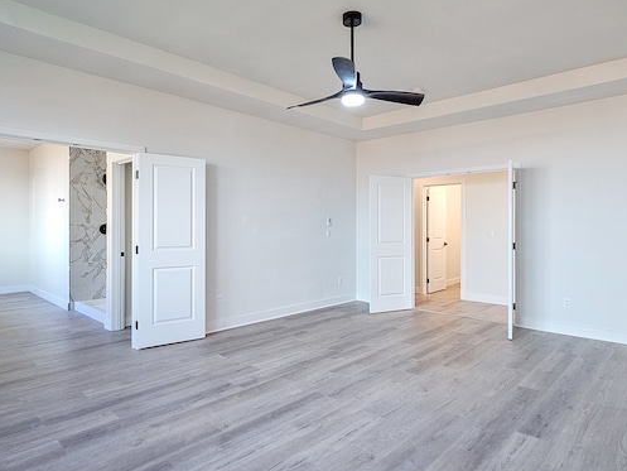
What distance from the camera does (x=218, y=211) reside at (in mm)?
5233

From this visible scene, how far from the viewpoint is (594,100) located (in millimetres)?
4698

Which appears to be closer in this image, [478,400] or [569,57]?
[478,400]

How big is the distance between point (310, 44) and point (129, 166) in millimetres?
3257

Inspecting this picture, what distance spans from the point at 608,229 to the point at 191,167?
5086 millimetres

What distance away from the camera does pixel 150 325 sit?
14.8 ft

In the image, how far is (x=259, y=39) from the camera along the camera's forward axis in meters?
3.64

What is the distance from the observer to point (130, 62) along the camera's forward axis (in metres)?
3.72

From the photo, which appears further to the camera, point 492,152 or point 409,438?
point 492,152

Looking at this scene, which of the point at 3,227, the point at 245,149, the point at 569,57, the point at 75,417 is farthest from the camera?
the point at 3,227

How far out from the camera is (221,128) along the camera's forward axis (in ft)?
17.0

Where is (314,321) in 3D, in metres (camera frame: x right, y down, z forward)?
(0.02, 1.22, 5.72)

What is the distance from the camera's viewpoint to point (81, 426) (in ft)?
9.35

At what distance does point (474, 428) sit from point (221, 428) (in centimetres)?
176

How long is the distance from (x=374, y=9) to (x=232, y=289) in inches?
149

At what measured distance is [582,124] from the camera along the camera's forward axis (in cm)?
482

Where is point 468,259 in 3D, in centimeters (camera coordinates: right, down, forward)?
(293, 44, 742)

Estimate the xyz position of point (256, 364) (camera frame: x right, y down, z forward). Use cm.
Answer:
(-57, 128, 401)

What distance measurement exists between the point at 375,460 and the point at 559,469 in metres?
1.06

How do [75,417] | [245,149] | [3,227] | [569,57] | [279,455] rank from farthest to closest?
[3,227], [245,149], [569,57], [75,417], [279,455]

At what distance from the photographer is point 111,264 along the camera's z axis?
5.35 metres

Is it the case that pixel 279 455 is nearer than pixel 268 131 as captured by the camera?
Yes

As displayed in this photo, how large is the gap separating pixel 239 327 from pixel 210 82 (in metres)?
3.12
